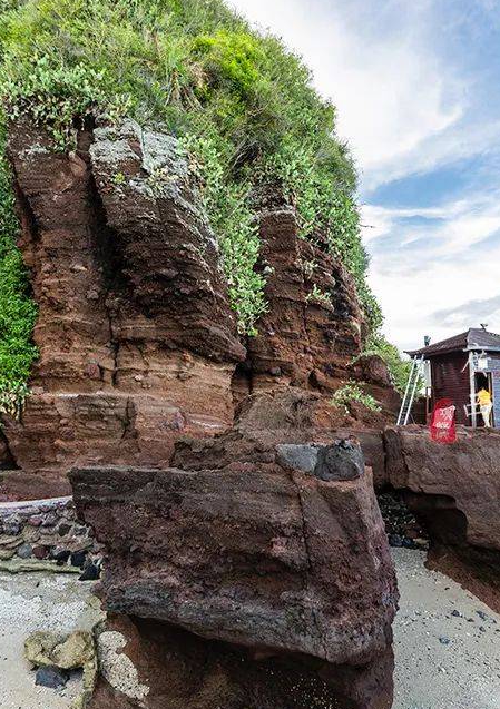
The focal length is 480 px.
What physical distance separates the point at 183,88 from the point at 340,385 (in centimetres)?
821

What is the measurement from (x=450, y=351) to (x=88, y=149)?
1207 cm

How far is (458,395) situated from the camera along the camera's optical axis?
50.6 feet

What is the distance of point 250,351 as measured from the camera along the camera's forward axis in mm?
11298

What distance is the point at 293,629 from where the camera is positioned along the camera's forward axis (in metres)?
3.68

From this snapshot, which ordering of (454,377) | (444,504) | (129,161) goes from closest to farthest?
(444,504), (129,161), (454,377)

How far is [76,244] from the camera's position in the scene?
30.2 feet

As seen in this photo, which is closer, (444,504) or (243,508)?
(243,508)

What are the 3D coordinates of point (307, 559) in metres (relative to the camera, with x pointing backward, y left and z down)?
(-3.77, -0.46, 1.59)

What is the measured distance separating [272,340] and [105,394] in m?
4.30

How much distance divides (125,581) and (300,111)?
1337 centimetres

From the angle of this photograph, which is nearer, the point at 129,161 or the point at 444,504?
the point at 444,504

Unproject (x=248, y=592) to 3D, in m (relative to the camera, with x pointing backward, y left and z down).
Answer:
(-3.91, 0.00, 1.91)

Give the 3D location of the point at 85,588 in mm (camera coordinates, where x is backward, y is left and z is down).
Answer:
(-6510, 2165, 3082)

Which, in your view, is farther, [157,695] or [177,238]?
[177,238]

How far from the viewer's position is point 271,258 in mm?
11850

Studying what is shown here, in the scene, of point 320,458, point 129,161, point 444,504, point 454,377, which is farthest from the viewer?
point 454,377

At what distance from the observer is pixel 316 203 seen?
12.8 m

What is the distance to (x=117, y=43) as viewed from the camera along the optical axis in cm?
999

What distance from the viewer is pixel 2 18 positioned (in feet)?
44.4

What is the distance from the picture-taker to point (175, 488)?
4259mm

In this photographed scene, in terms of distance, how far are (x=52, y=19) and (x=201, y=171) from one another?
5107 mm

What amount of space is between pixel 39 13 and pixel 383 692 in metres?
14.1
